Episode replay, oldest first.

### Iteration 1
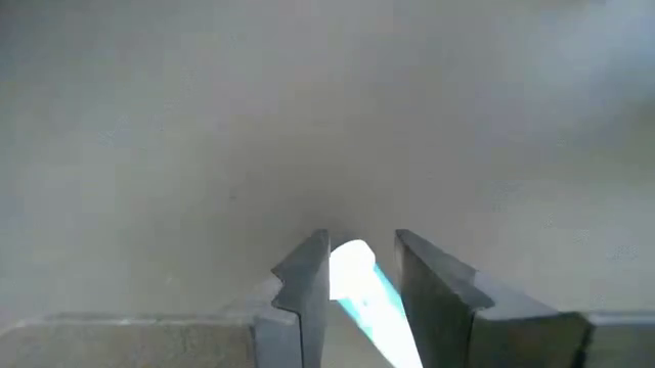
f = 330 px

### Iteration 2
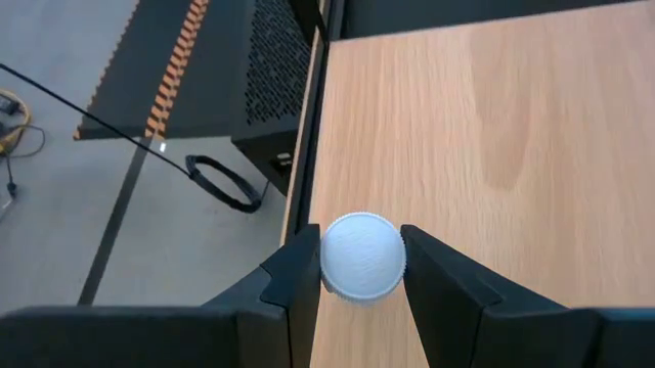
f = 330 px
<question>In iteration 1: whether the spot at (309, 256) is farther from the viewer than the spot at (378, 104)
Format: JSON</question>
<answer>{"result": false}</answer>
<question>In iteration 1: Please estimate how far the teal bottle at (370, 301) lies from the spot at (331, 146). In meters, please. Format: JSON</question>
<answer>{"result_m": 0.073}</answer>
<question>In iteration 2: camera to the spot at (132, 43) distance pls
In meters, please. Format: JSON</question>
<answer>{"result_m": 1.894}</answer>
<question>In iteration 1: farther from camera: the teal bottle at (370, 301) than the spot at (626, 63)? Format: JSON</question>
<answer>{"result": false}</answer>
